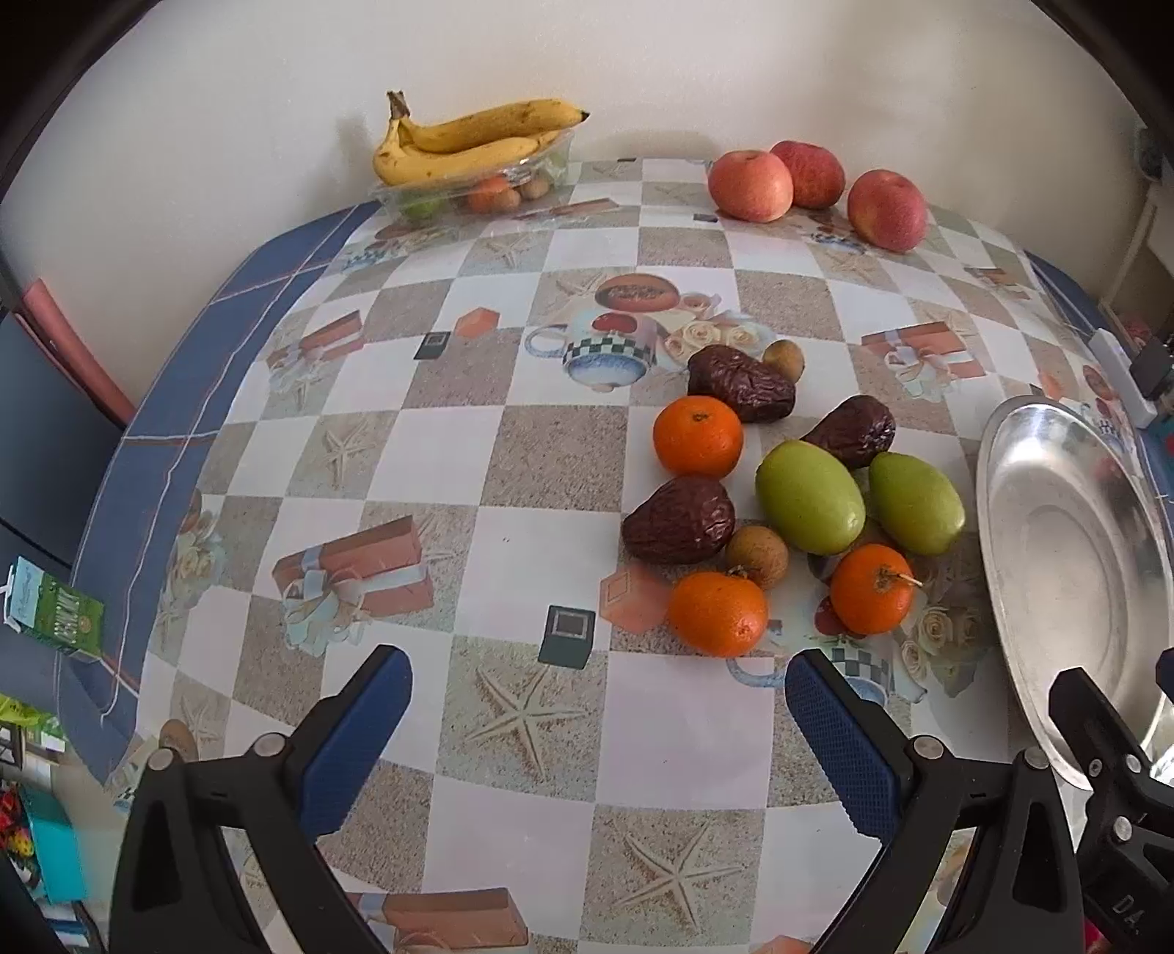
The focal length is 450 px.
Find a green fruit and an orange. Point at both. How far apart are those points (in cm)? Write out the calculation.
Green fruit: at (808, 494), depth: about 16.0 cm
Orange: at (695, 432), depth: about 17.7 cm
Difference in the image plane: about 4.9 cm
Depth difference = 17.7 - 16.0 = 1.7 cm
Distance = sqrt(difference in the image plane^2 + depth difference^2) = sqrt(4.9^2 + 1.7^2) = 5.2 cm
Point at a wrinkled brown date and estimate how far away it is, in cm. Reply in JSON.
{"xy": [760, 395], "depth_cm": 19.6}
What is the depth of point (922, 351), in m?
0.223
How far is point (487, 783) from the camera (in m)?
0.152
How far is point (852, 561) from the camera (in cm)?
15.3
